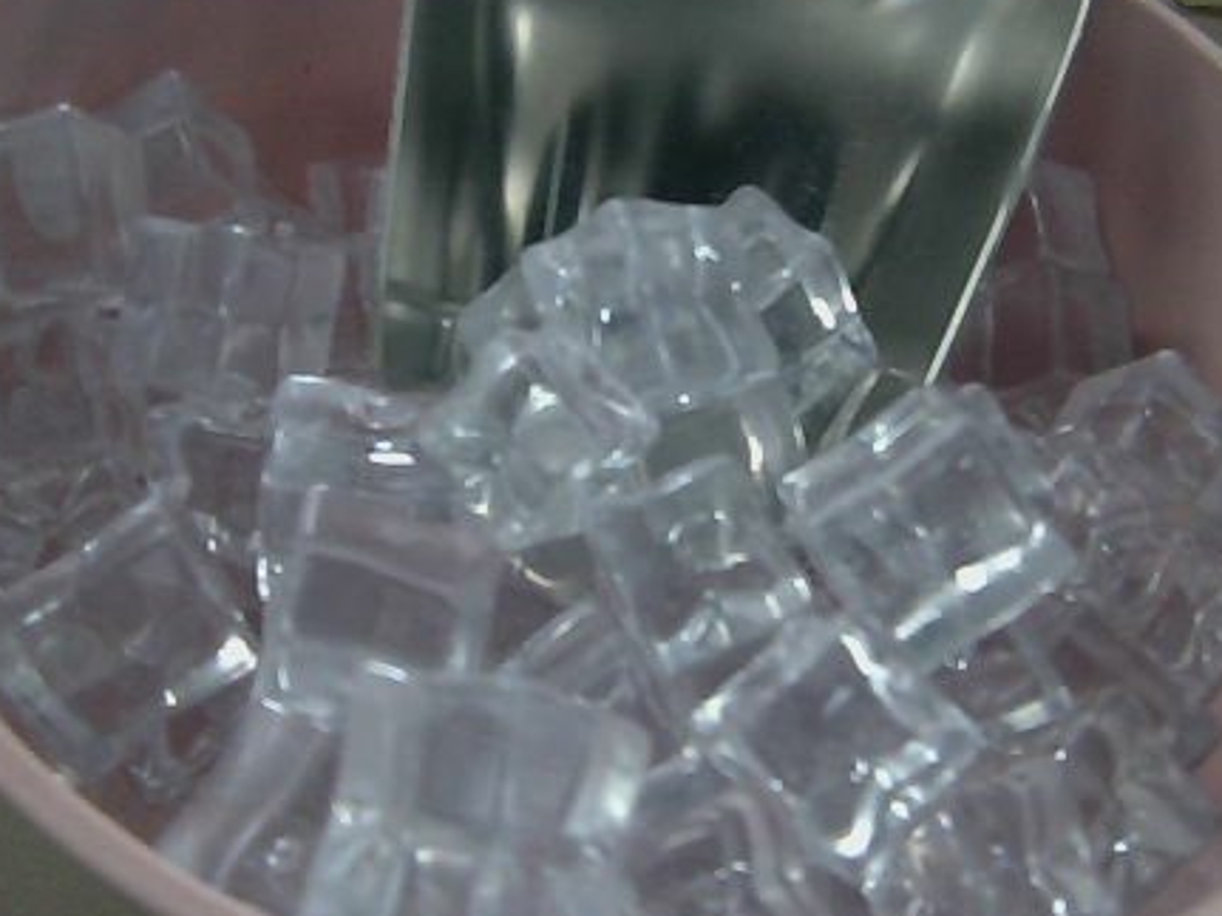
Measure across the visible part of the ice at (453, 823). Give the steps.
Real span ≈ 3.2 cm
Edges: (334, 795), (616, 862)
Span in pixels = √((616 − 334)² + (862 − 795)²) = 290 px
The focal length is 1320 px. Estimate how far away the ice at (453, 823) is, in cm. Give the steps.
Depth = focal length × real span / span in pixels = 1320 × 3.2 / 290 = 14.6 cm
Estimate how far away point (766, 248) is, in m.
0.19
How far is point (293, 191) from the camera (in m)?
0.23
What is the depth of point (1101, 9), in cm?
22.4
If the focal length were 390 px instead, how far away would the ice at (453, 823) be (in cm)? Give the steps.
Depth = focal length × real span / span in pixels = 390 × 3.2 / 290 = 4.3 cm
